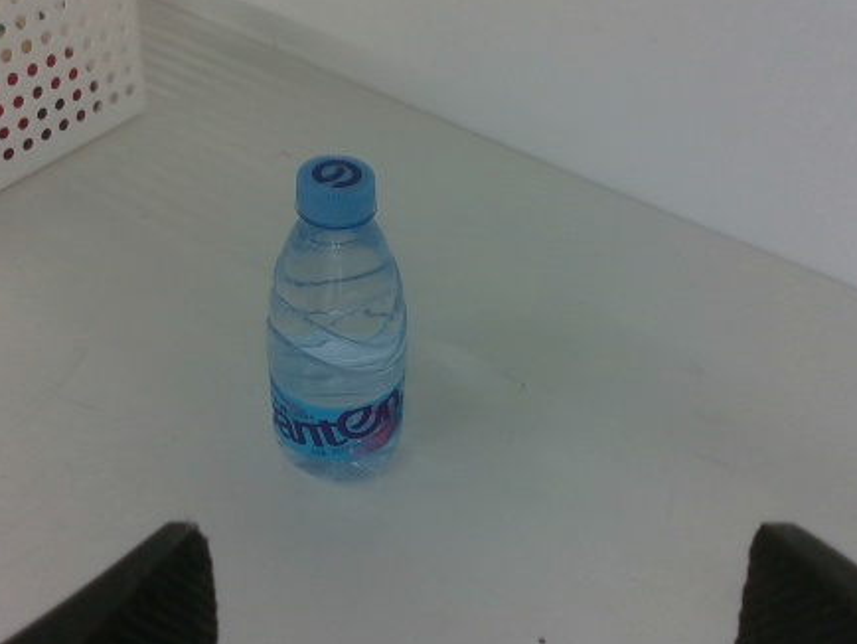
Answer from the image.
Check whether the width of the bottle located at (338, 303) is under 20 centimetres.
=> yes
Camera distance of the bottle located at (338, 303) (centimeters)?
=> 38.1
